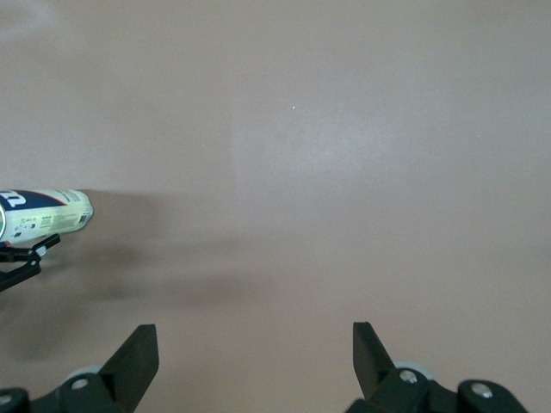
how much up/down does the arm need to go, in the gripper's own frame, to face the blue label straight on
Answer in cm.
Answer: A correction of 4 centimeters up.
Is the can at a distance of less than 20 centimeters from the tips of the gripper fingers? Write 1 for yes and 0 for no.
Answer: 0
What's the sideways correction so the jaws line up with the blue label in cm?
Answer: Just about 32 centimeters to the left.
From the fingertips, how far forward (along the gripper axis) is the blue label in cm?
Answer: Around 28 centimeters to go.
